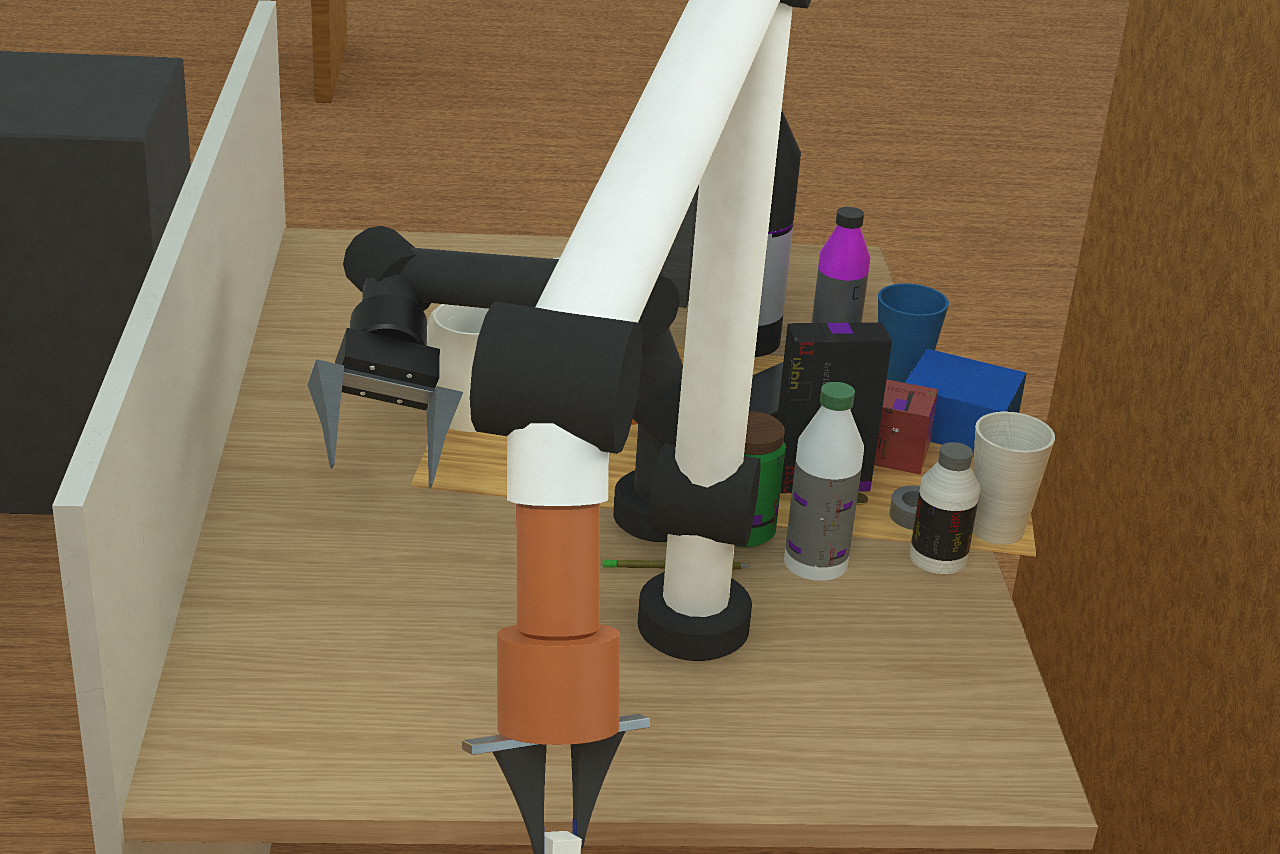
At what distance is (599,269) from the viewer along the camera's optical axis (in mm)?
1071

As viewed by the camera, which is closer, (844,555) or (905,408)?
(844,555)

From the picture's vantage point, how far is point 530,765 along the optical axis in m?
1.057

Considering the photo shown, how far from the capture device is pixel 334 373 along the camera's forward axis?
1622 mm

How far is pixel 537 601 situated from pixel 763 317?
1.062 meters

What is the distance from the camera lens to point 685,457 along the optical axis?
5.027 ft

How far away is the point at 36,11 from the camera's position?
497.8 cm

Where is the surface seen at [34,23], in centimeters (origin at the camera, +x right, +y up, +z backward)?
(-160.7, 107.1, -489.5)

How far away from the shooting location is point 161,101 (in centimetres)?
274.7

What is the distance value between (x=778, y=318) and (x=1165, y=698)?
60.3 centimetres

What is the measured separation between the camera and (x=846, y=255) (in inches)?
79.89

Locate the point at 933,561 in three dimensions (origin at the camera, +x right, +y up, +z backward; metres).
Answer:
(0.276, -0.126, -1.732)

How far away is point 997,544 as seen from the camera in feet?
5.858

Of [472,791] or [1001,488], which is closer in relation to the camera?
[472,791]

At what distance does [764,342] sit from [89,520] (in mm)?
978

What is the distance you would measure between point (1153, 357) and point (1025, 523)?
1.419 feet

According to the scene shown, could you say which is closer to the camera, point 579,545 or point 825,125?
point 579,545
